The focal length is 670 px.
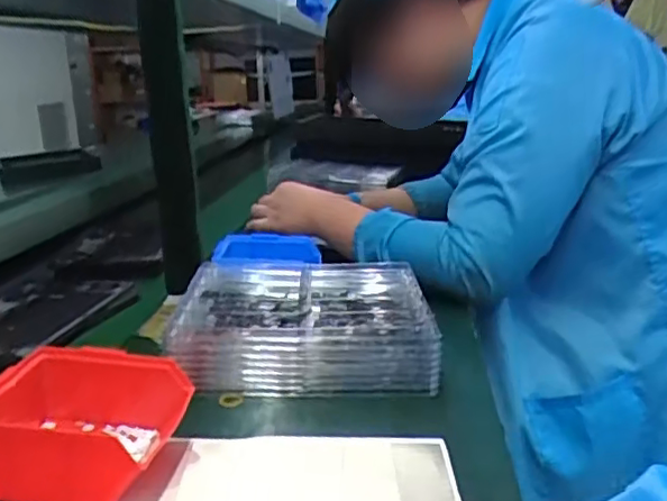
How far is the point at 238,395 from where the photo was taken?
0.627 metres

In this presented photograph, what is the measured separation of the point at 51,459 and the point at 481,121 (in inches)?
29.51

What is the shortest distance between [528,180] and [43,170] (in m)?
1.722

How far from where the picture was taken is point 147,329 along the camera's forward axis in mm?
777

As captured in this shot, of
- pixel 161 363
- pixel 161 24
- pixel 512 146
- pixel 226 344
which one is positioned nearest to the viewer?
pixel 161 363

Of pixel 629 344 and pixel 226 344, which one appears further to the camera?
pixel 629 344

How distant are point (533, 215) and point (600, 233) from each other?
111 mm

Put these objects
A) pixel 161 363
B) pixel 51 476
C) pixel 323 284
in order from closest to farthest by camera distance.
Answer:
1. pixel 51 476
2. pixel 161 363
3. pixel 323 284

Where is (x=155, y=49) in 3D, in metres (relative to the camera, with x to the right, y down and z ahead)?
(-0.201, -0.226, 0.758)

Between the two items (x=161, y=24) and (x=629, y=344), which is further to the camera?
(x=629, y=344)

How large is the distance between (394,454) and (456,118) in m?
1.403

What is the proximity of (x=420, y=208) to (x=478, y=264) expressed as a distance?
1.495 feet

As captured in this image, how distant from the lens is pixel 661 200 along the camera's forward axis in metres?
0.955

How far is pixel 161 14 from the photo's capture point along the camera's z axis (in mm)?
690

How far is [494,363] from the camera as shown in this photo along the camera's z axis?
0.929 metres

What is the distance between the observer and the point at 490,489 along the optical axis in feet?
3.109

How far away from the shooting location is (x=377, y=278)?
0.816 metres

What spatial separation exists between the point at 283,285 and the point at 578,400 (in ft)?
1.514

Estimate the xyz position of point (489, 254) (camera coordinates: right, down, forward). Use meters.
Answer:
(0.205, 0.005, 0.886)

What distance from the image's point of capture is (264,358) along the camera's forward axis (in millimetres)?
624

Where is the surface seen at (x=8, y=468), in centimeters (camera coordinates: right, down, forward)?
(-21.9, 14.7, 45.2)

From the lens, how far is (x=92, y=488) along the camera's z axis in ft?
1.489

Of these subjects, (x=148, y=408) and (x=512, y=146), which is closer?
(x=148, y=408)
